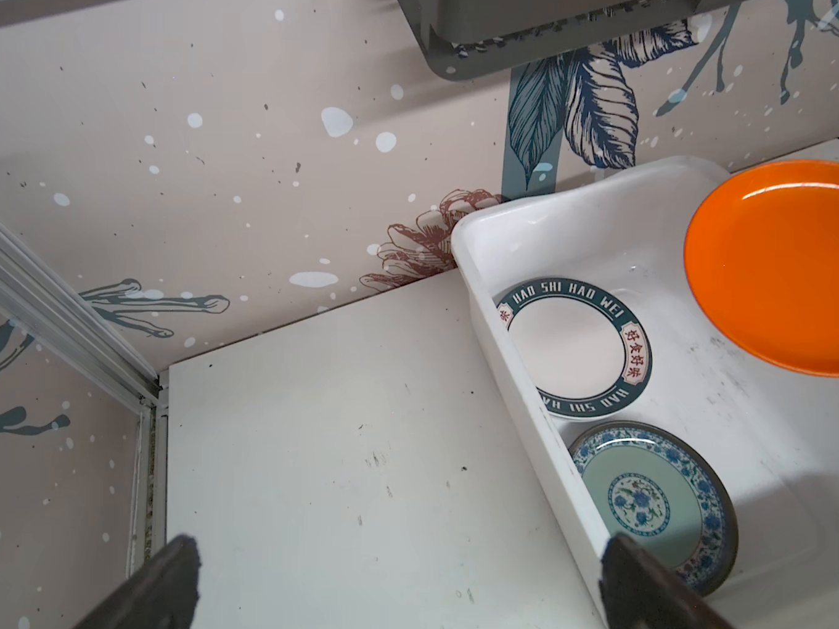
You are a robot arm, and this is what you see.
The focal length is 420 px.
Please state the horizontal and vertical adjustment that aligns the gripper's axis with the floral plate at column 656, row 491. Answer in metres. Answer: right: 0.260, down: 0.242
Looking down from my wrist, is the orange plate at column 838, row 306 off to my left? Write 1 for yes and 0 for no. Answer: 0
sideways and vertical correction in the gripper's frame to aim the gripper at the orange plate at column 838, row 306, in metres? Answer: right: 0.310, down: 0.037
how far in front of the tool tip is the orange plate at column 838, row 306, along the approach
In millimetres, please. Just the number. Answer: 195
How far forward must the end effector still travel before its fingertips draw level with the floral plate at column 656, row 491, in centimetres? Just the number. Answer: 22.9
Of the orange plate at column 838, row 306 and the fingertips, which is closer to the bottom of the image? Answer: the fingertips
